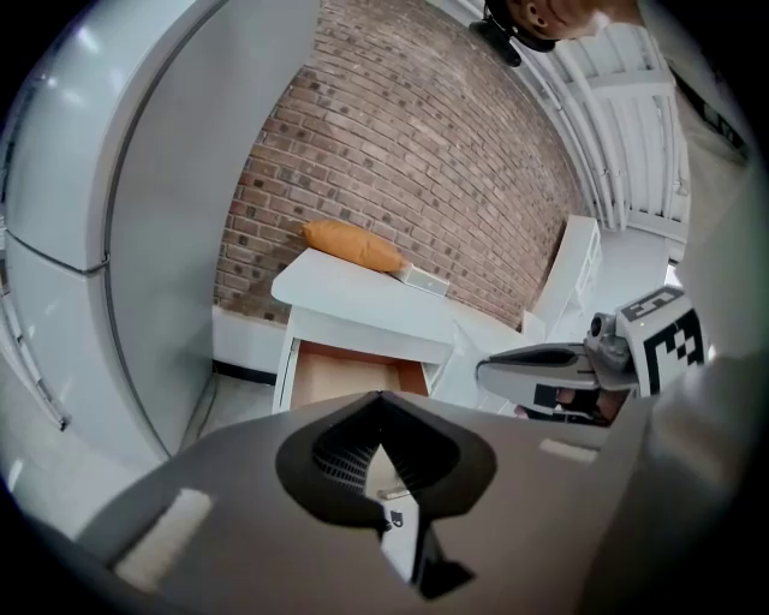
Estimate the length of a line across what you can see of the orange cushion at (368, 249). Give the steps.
Real span ≈ 37.3 cm
Edge pixels: (304, 225), (406, 264)
Span in pixels = √((406 - 304)² + (264 - 225)²) = 109 px
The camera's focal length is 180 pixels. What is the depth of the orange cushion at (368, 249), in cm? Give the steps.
Depth = focal length × real span / span in pixels = 180 × 37.3 / 109 = 61.6 cm
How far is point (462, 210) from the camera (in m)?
0.858
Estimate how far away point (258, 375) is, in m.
0.781
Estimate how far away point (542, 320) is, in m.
1.275
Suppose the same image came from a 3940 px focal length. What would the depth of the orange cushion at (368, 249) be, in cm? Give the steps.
Depth = focal length × real span / span in pixels = 3940 × 37.3 / 109 = 1348.3 cm
